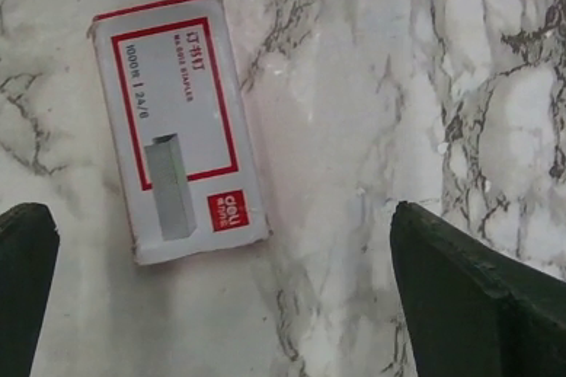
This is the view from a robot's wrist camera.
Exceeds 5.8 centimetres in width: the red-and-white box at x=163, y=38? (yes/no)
no
